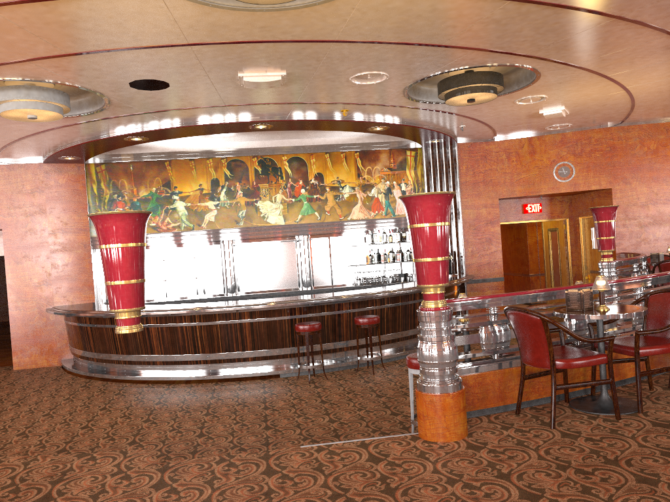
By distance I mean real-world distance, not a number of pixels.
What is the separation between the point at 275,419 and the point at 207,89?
3.72 m

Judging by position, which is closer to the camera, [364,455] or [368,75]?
[364,455]

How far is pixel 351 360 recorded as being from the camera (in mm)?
8262

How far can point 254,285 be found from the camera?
436 inches

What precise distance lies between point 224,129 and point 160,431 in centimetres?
443

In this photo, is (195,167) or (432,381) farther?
(195,167)

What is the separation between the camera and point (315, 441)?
5177 mm

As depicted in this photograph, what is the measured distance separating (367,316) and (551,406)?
164 inches

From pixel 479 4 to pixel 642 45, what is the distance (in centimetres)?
246

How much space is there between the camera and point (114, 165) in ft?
34.5

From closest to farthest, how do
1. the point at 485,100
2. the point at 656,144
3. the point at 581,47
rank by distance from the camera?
the point at 581,47 → the point at 485,100 → the point at 656,144

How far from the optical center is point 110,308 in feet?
11.9

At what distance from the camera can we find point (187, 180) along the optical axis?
35.1 feet

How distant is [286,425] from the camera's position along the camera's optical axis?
225 inches

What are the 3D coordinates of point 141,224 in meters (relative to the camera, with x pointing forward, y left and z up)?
(3.63, 1.21, 0.22)

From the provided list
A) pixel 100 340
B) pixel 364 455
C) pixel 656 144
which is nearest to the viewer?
pixel 364 455

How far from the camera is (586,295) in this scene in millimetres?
4315

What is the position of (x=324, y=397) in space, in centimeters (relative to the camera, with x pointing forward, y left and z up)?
(669, 12, -160)

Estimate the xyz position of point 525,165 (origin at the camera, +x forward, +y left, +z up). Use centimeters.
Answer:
(1101, -362, 179)

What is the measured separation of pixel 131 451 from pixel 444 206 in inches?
107

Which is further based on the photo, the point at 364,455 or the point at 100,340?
the point at 100,340

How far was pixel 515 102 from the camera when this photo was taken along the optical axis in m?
8.26

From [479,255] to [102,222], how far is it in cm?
871
